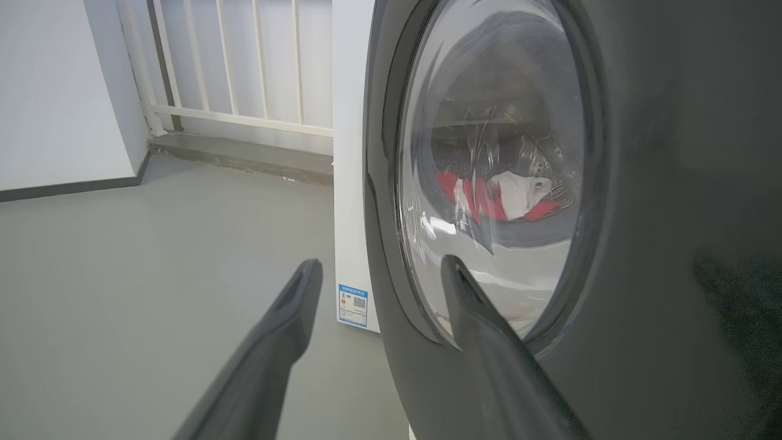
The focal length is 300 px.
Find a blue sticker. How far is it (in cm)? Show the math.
Pixel: (352, 304)
Edges: (337, 305), (367, 306)
Size in pixels = √((367 − 337)² + (306 − 305)²) = 30 px
Actual size ≈ 6.6 cm
Depth = focal length × actual size ÷ size in pixels = 300 × 6.6 ÷ 30 = 66.0 cm
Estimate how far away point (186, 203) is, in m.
1.07
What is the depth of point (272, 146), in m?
1.33
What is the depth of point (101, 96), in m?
0.97
